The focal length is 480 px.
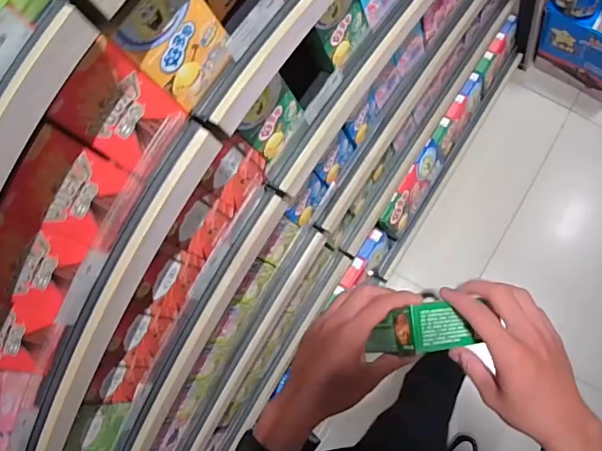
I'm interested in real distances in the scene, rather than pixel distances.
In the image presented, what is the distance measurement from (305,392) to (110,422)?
399mm

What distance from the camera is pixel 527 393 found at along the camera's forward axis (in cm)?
31.3

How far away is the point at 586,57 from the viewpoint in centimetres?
117.3

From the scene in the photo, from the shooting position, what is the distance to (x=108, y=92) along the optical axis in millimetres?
404

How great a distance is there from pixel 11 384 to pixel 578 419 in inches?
22.10

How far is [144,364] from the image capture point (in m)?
0.640

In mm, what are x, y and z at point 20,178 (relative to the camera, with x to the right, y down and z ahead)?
(-246, -43, 360)

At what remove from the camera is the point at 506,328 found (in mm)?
347

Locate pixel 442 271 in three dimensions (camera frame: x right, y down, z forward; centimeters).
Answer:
(43.0, 14.0, 139.8)

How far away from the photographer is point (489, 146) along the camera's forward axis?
1.369 m

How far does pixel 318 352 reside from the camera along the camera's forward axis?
405mm

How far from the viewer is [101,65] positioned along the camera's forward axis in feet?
1.266

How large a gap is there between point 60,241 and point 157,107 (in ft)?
0.537

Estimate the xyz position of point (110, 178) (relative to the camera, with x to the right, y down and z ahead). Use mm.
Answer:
(-195, -49, 455)

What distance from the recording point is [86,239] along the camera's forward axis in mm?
454
